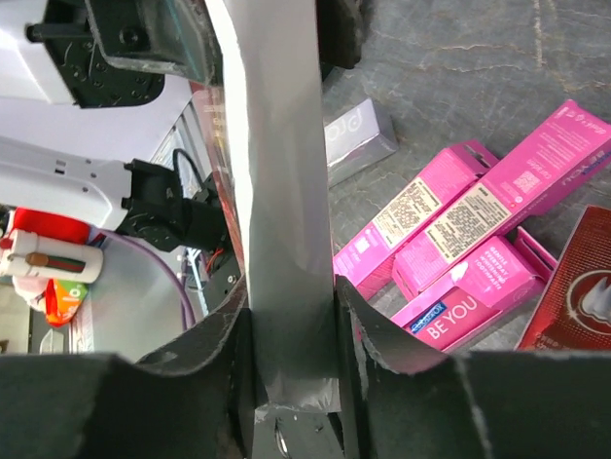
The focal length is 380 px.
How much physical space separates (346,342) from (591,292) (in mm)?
190

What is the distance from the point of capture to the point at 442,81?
35.2cm

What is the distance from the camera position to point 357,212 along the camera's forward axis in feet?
1.258

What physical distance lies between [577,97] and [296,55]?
27.5 centimetres

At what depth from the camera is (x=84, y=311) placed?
0.832 m

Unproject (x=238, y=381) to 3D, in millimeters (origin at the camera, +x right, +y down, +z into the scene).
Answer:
(-13, 30, 76)

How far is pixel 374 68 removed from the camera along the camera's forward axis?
1.360 feet

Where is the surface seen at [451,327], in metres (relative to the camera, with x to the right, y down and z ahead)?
(0.106, 0.071, 0.273)

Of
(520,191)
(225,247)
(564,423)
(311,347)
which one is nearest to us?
(564,423)

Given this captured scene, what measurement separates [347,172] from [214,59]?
308 mm

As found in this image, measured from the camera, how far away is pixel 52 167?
36.0 cm

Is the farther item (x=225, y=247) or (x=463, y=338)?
(x=225, y=247)

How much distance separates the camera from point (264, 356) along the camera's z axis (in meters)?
0.105

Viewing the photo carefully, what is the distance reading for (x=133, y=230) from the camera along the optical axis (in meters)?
0.416

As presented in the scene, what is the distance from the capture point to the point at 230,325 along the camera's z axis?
9.3cm

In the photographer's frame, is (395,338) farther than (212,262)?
No

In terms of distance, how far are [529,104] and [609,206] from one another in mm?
98

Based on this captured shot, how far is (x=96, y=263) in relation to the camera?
0.795 metres

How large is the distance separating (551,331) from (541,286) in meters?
0.040

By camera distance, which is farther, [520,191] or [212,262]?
[212,262]

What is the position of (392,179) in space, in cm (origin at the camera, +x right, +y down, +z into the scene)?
(8.3, -4.7, 36.4)

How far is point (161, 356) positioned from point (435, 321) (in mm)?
240

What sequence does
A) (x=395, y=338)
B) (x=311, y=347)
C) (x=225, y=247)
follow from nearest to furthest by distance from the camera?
1. (x=395, y=338)
2. (x=311, y=347)
3. (x=225, y=247)
